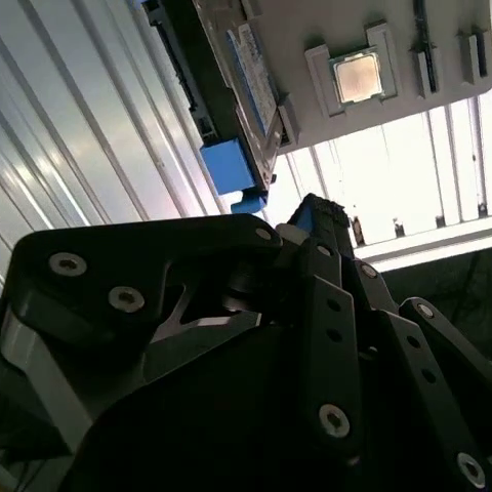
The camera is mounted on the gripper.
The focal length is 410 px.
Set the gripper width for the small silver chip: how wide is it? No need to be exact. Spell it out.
Three centimetres

